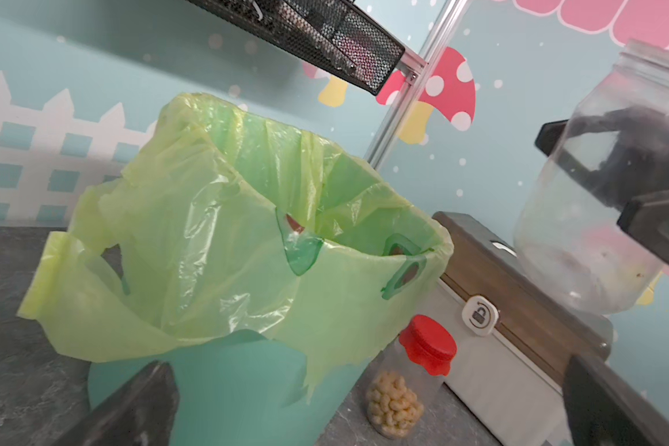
### lateral delta fingertips to the red lid at pixel (426, 343)
[cm]
right by 7.3 centimeters

### How far forward until the jaws are level with the red lid at pixel (426, 343)? [cm]
25.7 centimeters

### Operator question: is the green bag at pixel (265, 237) on the right of the gripper?
no

### What distance is the green bag at pixel (265, 237) from the camera at? [cm]
20.3 centimeters

